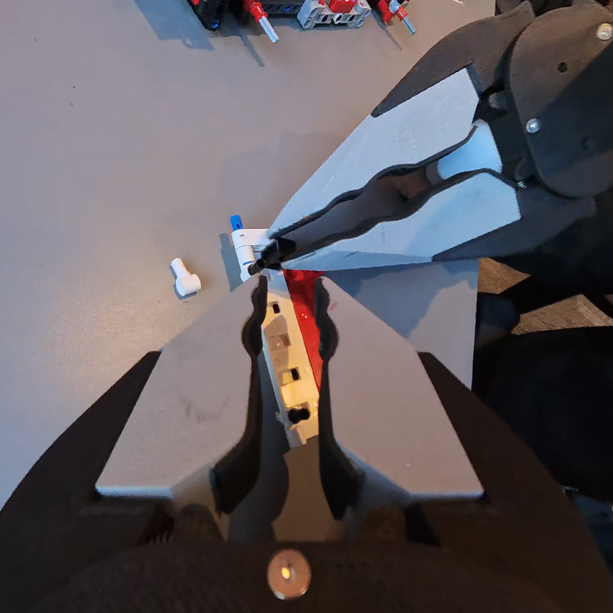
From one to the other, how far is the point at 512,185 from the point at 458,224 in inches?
1.09

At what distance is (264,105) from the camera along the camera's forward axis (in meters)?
0.222

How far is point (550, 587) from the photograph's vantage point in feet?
0.172

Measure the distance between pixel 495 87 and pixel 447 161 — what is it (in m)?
0.034

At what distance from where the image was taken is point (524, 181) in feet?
0.541

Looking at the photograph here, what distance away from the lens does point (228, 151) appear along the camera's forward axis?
197mm

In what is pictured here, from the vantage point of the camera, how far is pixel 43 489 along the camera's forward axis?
61 millimetres

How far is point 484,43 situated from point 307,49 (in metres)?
0.150

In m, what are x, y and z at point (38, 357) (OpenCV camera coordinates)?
(-0.093, 0.018, 0.124)

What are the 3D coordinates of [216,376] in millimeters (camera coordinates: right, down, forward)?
(-21, 17, 86)

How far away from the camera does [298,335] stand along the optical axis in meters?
0.175

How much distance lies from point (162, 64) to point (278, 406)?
0.182 metres

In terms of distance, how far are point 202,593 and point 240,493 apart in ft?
0.088

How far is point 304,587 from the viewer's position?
0.159 feet

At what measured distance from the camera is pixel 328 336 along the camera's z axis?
0.104 metres

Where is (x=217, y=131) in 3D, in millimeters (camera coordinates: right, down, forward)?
(-48, -92, 197)

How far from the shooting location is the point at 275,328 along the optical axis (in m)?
0.170
